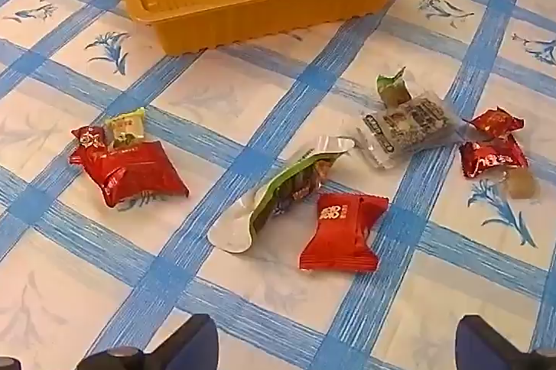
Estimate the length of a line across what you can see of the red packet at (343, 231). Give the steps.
Actual size ~ 5.1 cm
Edge pixels: (337, 270), (349, 194)
Size in pixels = sqrt((349 - 337)**2 + (270 - 194)**2) = 77 px
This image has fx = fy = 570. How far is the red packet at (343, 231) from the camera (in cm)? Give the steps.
Distance from the camera = focal length * actual size / size in pixels = 570 * 5.1 / 77 = 37.8 cm
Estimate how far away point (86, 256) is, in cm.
34.3
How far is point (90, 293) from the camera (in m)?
0.33
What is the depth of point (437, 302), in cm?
35.7
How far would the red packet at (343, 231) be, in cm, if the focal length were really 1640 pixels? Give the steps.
Distance from the camera = focal length * actual size / size in pixels = 1640 * 5.1 / 77 = 108.6 cm
